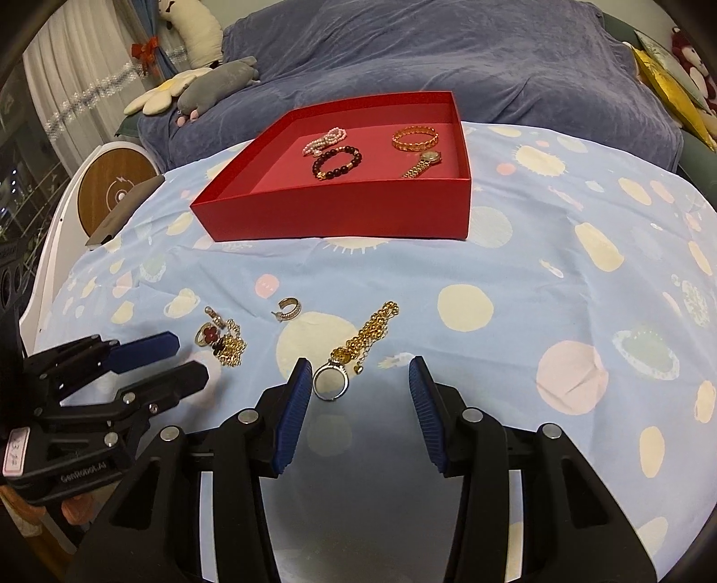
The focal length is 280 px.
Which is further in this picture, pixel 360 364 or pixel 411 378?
pixel 360 364

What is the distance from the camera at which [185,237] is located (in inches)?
10.94

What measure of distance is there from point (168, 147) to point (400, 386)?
1383 millimetres

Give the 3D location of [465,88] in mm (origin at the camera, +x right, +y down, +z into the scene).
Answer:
(295, -557, 566)

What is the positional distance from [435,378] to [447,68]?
85.7 centimetres

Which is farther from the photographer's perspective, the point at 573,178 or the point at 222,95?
the point at 222,95

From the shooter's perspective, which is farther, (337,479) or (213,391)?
(213,391)

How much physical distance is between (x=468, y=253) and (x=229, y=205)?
7.57 inches

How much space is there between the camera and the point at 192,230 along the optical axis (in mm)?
283

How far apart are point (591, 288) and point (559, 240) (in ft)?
0.154

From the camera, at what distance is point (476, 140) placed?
0.907 feet

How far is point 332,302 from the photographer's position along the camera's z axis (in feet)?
0.584

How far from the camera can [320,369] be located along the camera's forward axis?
5.97 inches

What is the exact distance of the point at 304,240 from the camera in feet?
0.712

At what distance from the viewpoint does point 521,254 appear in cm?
17.1

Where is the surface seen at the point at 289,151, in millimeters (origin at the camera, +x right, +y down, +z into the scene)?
(-98, -199, 349)

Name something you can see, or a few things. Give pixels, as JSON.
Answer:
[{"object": "chain", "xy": [365, 334]}]

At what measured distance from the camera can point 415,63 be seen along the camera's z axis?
641mm
